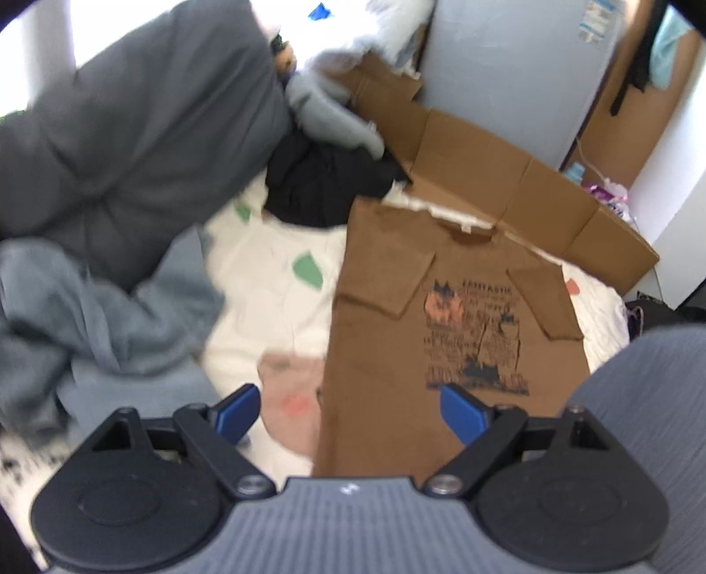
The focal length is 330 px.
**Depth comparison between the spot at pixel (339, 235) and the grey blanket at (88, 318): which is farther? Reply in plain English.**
The more distant is the spot at pixel (339, 235).

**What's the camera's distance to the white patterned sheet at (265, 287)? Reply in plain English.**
About 535 millimeters from the camera.

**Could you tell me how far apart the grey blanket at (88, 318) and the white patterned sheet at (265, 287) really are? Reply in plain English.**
Close to 296 millimeters.

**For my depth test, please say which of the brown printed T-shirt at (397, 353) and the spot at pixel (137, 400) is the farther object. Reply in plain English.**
The brown printed T-shirt at (397, 353) is further away.

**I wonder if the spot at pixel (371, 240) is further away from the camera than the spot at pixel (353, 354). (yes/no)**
yes

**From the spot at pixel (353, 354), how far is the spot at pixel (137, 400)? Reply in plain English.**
approx 306 millimeters

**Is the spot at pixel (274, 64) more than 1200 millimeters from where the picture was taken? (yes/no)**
no

